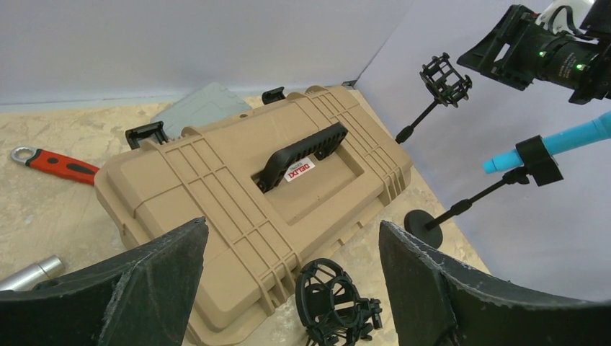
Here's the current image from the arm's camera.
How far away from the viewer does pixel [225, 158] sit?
38 cm
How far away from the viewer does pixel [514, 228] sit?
77 cm
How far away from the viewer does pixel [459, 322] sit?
7 cm
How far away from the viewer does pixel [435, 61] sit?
58 cm
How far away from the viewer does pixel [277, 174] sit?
37 cm
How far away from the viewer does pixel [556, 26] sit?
44 cm
